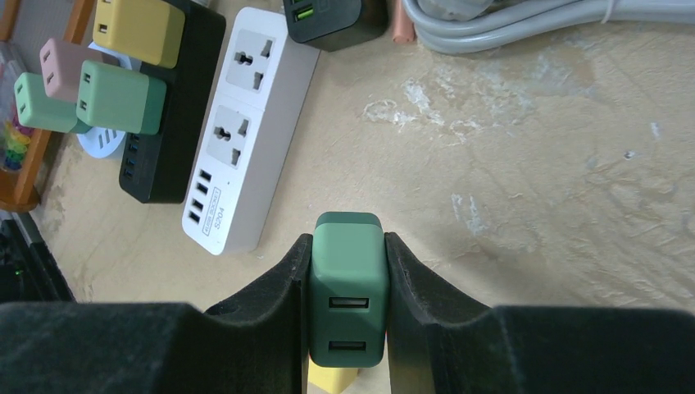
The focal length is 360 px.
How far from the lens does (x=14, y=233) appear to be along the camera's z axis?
470mm

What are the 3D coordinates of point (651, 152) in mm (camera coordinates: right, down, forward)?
(125, -21, 147)

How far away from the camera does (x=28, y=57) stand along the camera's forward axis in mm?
425

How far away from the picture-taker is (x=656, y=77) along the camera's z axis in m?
0.146

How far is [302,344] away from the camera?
0.305 feet

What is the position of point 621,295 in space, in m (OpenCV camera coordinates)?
(0.116, 0.040, 0.153)

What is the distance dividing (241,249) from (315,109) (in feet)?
0.358

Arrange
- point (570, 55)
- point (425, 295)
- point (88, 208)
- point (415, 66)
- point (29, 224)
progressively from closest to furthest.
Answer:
point (425, 295) → point (570, 55) → point (415, 66) → point (88, 208) → point (29, 224)

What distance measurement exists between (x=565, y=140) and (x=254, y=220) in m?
0.190

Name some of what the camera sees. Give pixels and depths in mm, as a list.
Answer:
- green plug (347, 283): 106 mm
- white power strip (246, 131): 222 mm
- black power strip (168, 156): 276 mm

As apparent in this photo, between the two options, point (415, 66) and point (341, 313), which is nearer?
point (341, 313)

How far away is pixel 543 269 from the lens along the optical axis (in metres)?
0.168

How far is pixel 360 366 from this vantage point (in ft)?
0.385

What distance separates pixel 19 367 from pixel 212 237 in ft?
0.713

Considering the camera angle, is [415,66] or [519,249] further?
[415,66]

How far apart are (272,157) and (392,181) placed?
8.3 cm

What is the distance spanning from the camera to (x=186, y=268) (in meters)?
0.303

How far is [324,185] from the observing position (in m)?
0.230
